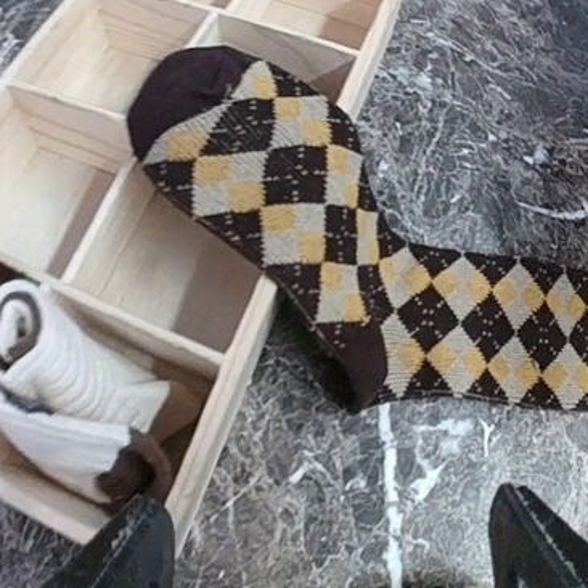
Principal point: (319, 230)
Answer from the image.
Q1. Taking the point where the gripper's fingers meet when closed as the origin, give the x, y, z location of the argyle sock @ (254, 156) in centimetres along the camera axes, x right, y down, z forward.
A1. (-2.7, -8.1, 11.1)

